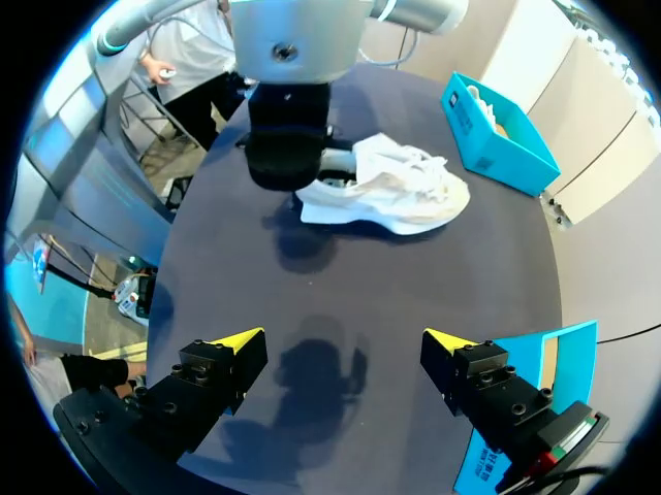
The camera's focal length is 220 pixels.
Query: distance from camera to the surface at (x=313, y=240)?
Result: 36.3cm.
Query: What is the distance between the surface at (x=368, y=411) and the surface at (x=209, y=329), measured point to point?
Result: 28.9cm.
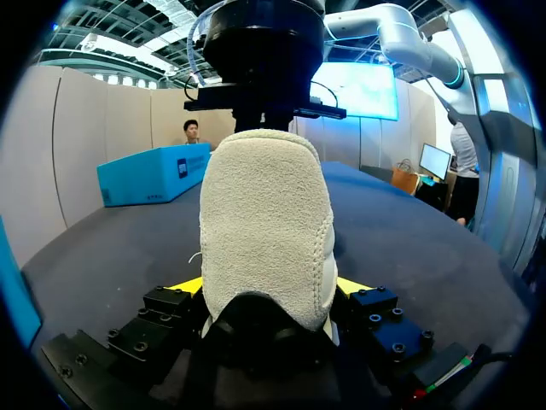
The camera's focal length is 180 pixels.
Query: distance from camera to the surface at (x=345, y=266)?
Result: 17.2cm.
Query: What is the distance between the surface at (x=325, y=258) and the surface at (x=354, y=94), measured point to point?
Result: 203.2cm.
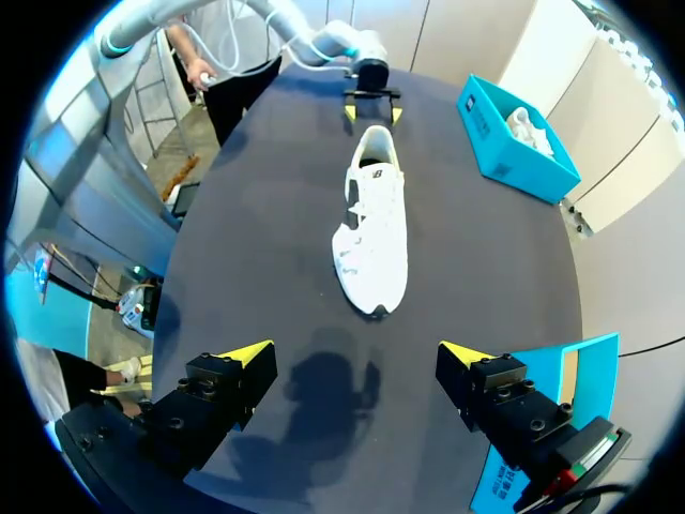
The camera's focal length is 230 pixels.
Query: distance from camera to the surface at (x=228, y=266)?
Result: 33.9cm.
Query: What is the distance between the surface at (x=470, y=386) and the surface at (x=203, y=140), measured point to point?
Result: 227.5cm.
